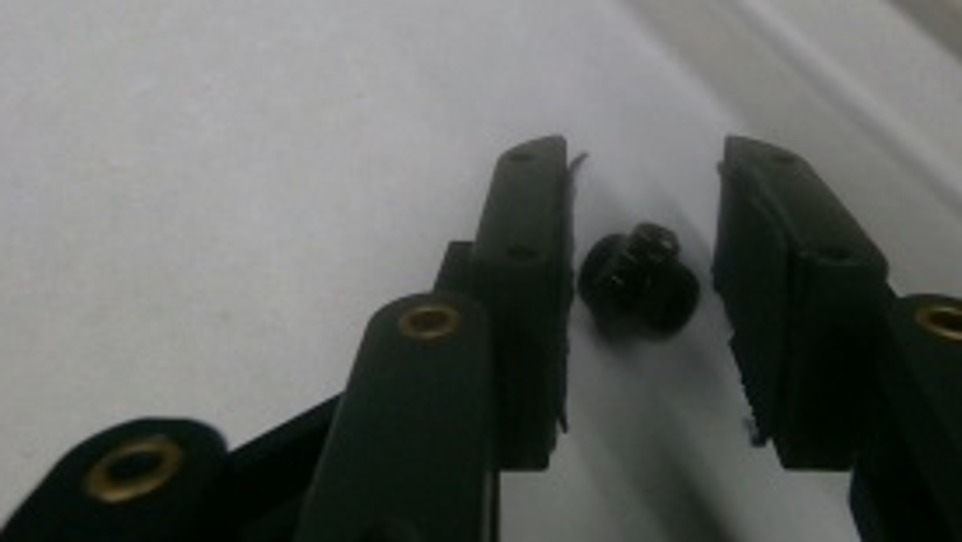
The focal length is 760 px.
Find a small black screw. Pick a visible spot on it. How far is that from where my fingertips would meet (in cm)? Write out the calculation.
Where the fingertips would meet: pixel (643, 225), depth ≈ 11.2 cm
Small black screw: pixel (638, 288), depth ≈ 10.5 cm
Forward = object depth − fingertip depth = 10.5 − 11.2 = -0.7 cm
Right of the fingertips ≈ -0.1 cm
Down from the fingertips ≈ 0.8 cm
Straight-line distance = √(forward² + right² + down²) = √((-0.7)² + (-0.1)² + 0.8²) = 1.1 cm
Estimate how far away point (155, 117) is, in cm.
12.5
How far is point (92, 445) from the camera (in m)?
0.058
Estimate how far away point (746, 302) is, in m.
0.085
